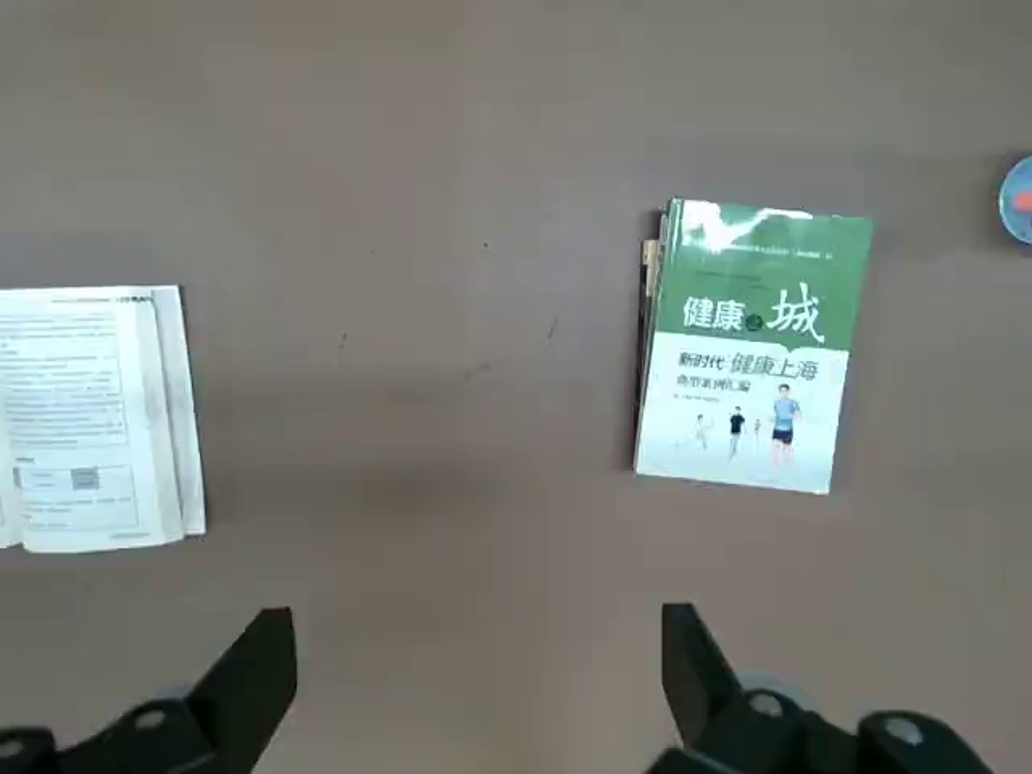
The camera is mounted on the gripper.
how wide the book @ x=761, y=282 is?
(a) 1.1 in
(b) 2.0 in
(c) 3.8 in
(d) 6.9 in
d

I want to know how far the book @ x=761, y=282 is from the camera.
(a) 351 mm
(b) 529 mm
b

